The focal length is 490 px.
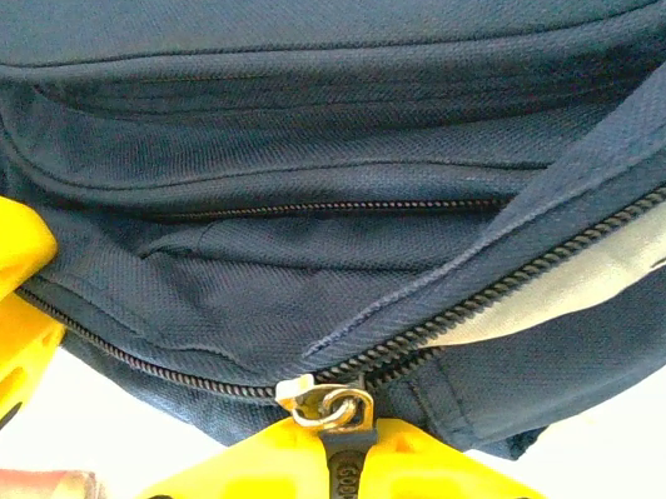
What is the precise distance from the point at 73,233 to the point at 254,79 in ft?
0.212

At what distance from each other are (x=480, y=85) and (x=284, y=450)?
82 millimetres

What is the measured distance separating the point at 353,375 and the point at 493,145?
0.192ft

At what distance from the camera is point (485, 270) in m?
0.083

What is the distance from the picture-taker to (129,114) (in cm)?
13.5

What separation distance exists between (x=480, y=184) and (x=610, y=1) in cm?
4.2

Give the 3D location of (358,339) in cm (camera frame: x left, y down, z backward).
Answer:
(-0.4, 1.6, -8.6)

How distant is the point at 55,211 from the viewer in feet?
0.459

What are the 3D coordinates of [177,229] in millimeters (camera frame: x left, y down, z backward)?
(41, -5, -130)

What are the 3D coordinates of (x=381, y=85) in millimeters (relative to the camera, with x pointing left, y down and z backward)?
(-11, -36, -109)

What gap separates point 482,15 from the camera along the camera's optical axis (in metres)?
0.100

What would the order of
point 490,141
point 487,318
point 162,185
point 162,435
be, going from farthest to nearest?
1. point 162,435
2. point 162,185
3. point 490,141
4. point 487,318

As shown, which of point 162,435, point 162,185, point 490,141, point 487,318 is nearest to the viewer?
point 487,318

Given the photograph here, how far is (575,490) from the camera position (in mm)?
138

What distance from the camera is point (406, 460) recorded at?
0.240ft

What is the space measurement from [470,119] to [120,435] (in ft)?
0.565

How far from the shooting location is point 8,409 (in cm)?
13.3

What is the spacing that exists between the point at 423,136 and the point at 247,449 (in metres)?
0.075

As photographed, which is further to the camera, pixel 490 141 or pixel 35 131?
pixel 35 131

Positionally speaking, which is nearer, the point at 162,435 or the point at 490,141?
the point at 490,141

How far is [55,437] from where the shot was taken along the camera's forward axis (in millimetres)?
201

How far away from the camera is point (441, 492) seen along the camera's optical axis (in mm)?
70

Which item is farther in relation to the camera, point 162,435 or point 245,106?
point 162,435
